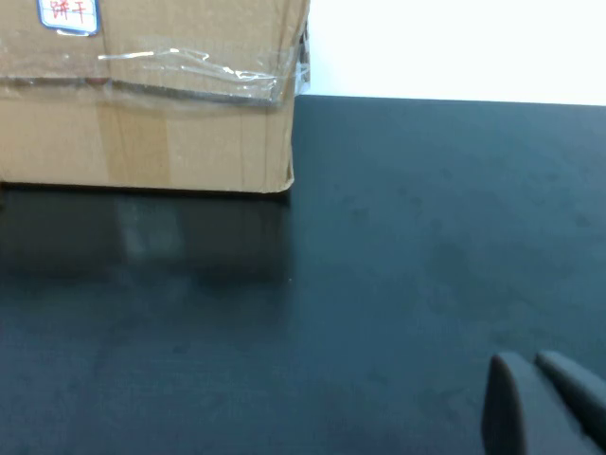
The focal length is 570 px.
the spot at (153,216) camera depth - 42.9 cm
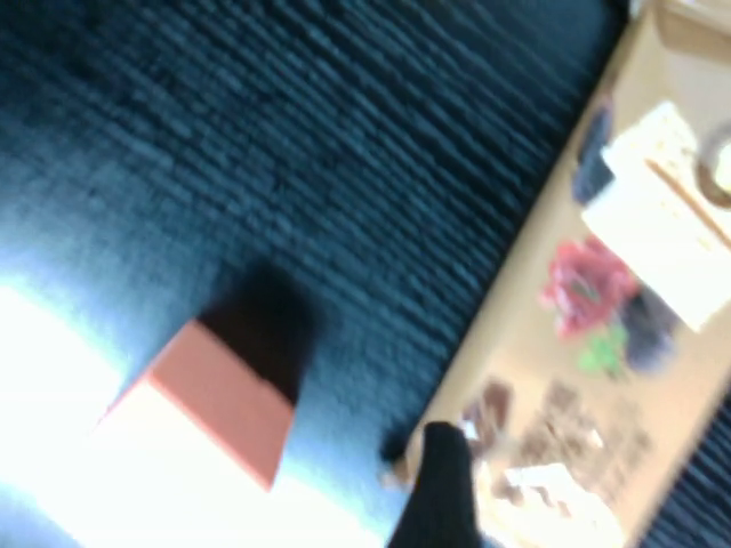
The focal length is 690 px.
the spot at (85,277) camera depth - 17.4 cm
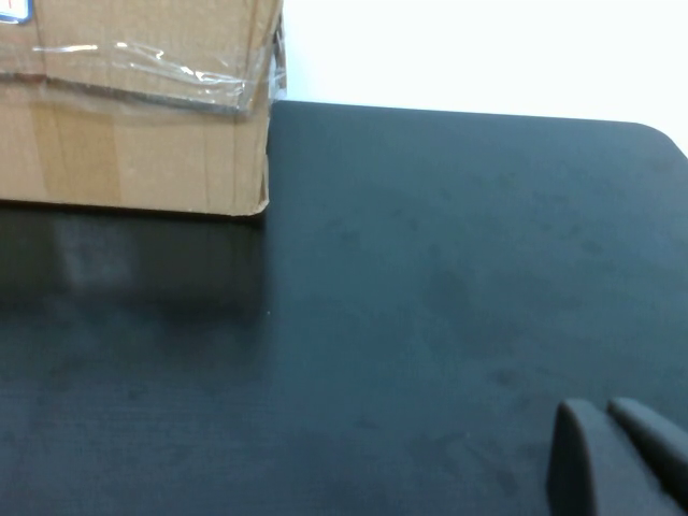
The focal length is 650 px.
the spot at (582,473) camera depth - 9.6 cm
